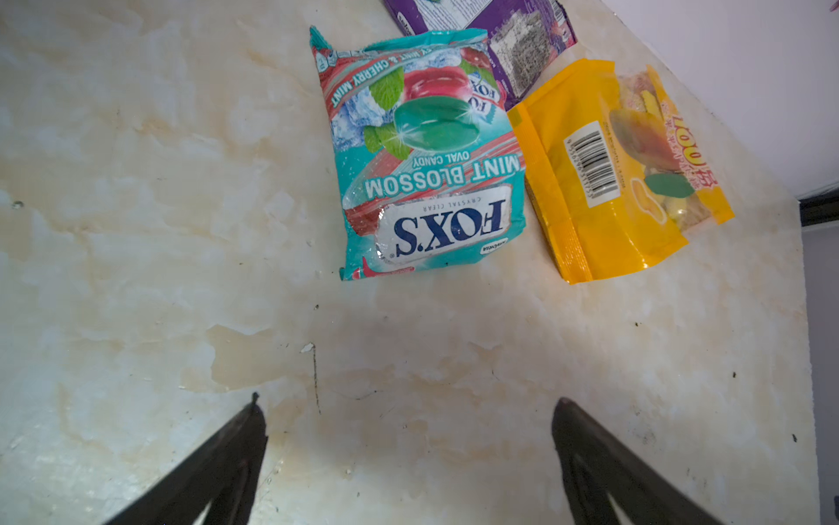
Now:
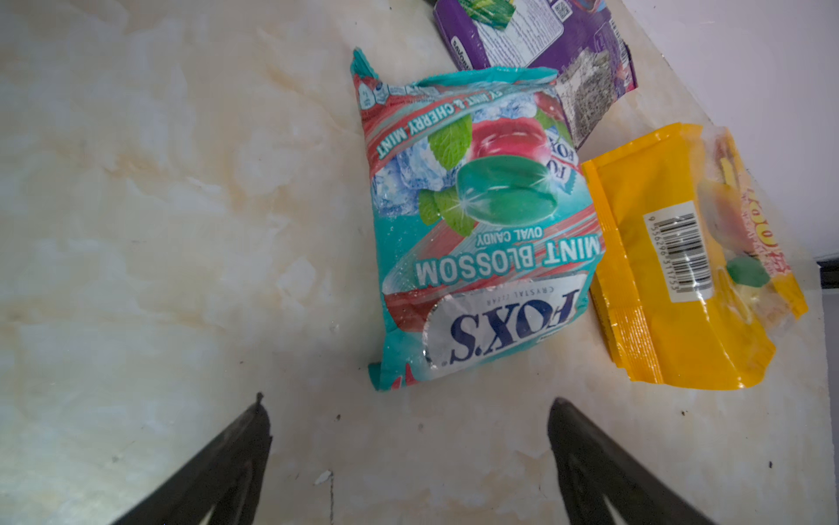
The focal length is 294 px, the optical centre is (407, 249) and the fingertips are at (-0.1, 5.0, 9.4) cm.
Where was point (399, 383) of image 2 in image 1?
[358, 273]
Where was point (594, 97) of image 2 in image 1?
[531, 52]
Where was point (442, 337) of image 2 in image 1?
[388, 235]
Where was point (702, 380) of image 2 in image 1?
[619, 268]
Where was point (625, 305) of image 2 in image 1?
[559, 220]
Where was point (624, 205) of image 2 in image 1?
[549, 135]
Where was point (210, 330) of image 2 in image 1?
[216, 240]
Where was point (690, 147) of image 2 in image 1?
[597, 78]
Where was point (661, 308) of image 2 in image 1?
[583, 215]
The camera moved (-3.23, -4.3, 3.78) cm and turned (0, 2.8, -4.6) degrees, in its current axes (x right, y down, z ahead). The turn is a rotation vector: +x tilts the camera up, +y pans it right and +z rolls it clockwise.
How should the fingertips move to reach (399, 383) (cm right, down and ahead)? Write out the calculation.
Same point in image 1: (358, 273)
Lens distortion: small
Corrected for the turn = (358, 273) rotated by (0, -2.8, 4.6) degrees = (341, 269)
Disparity in y = 269 - 383 = -114 px
Pixels from centre = 269 - 249 = 20 px
Depth = (focal length * move down - pixels from centre * move ahead) / disparity = (294 * (-4.3) - 20 * 3.78) / (-114) = (-1264.2 - 75.6) / (-114) = -1339.8 / (-114) = 11.8 cm
Right of the camera: about -0.3 cm
Down from the camera: about 5.0 cm
Offset = (right, down, depth) - fingertips = (-0.3, 5.0, 11.8) - (-0.1, 5.0, 9.4) = (-0.2, 0.0, 2.4) cm
Is that point where the fingertips would close? no
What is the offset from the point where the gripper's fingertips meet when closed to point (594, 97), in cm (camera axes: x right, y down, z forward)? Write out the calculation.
Same point in image 1: (531, 52)
Lens distortion: small
Corrected for the turn = (531, 52) rotated by (0, -2.8, 4.6) degrees = (529, 66)
Disparity in x = 529 - 594 = -65 px
Pixels from centre = 529 - 407 = 122 px
Depth = (focal length * move right - pixels from centre * move ahead) / disparity = (294 * (-3.23) - 122 * 3.78) / (-65) = (-949.62 - 461.16) / (-65) = -1410.78 / (-65) = 21.7 cm
Right of the camera: about 13.9 cm
Down from the camera: about -10.5 cm
Offset = (right, down, depth) - fingertips = (13.9, -10.5, 21.7) - (-0.1, 5.0, 9.4) = (14.0, -15.5, 12.3) cm
Is that point where the fingertips would close? no
